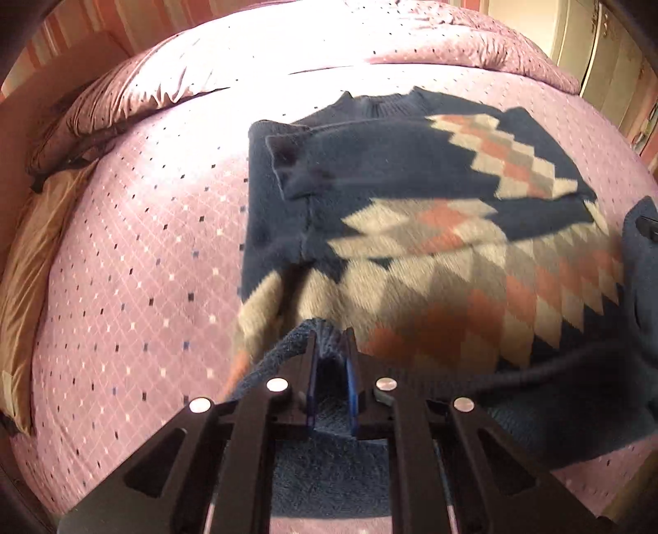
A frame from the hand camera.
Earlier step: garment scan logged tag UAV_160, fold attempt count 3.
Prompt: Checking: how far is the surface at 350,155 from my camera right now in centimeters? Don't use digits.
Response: twenty-three centimetres

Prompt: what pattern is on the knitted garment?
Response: rows of diamonds

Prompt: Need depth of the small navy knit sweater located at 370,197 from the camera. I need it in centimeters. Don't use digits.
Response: twenty-one centimetres

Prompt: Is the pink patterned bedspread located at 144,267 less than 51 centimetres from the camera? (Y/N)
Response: Y

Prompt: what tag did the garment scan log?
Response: The garment scan logged tag UAV_160.

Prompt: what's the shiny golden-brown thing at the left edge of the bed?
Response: looks like a pillow or cushion

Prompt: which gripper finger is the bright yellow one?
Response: neither, both are dark

